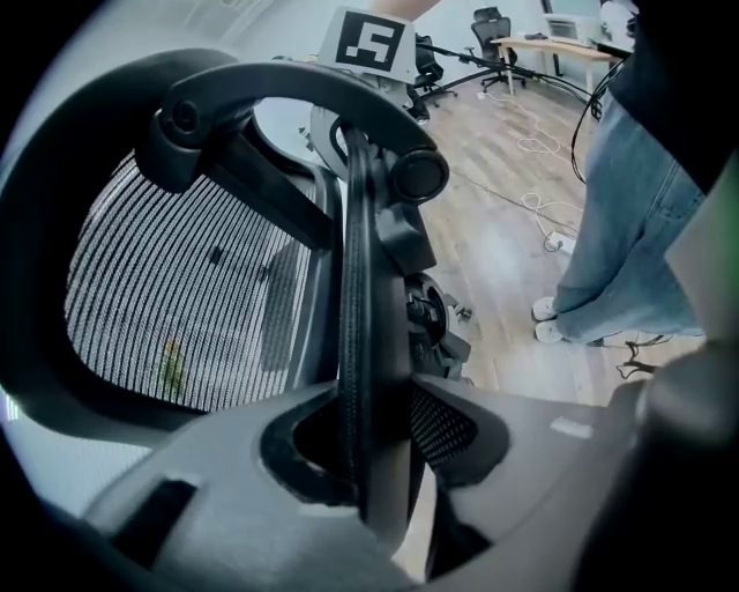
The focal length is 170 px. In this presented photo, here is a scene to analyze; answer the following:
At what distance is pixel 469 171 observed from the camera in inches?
45.60

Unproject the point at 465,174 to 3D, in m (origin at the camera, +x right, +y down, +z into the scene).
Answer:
(0.775, -0.994, 1.170)

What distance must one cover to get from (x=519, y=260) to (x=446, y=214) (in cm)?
60.9

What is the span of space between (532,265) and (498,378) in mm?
646

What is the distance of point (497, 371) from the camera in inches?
28.79

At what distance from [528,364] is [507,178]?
1267 mm

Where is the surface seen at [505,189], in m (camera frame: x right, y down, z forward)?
(0.950, -0.752, 0.952)

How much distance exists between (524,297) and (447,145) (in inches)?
66.23

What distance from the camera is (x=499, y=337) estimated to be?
0.778m

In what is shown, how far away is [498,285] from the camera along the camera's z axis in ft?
2.804

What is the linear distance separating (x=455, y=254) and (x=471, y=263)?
121 millimetres

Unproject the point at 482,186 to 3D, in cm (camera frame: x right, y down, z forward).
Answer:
(82.8, -81.0, 106.1)

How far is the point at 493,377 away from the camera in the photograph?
0.730 metres

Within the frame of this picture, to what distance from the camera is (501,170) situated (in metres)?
0.995

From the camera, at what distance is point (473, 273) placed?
95.1 centimetres

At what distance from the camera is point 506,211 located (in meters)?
0.921

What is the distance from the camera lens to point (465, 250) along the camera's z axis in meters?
1.018
